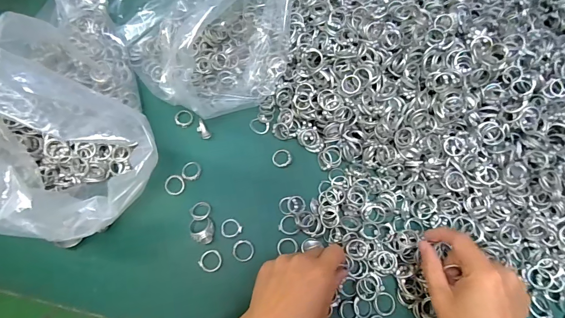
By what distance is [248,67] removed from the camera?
0.40 meters

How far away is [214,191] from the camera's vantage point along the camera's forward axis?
0.38 metres

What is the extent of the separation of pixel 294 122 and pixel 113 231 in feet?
0.76

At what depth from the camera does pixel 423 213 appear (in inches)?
14.72

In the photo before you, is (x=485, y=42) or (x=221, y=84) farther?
(x=221, y=84)

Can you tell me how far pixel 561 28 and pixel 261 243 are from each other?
0.46 m

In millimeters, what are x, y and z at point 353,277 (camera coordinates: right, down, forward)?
(74, 124, 353)

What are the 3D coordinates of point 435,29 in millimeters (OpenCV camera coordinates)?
(165, -139, 362)

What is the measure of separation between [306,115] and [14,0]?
1.441ft

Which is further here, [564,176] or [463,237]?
[564,176]

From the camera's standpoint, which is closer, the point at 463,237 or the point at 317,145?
the point at 463,237

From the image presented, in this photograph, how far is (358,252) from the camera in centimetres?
35.9

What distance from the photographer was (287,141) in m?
0.40

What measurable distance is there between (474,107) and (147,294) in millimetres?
391

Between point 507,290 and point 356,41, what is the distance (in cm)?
26.8

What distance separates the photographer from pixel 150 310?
1.126 ft

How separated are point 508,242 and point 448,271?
0.11 m

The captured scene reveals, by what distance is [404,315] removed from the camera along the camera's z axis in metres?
0.34

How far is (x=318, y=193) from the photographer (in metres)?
0.38

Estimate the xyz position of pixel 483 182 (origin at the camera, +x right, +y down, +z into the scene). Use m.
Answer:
(0.207, 0.024, 0.348)

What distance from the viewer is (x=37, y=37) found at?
0.40m
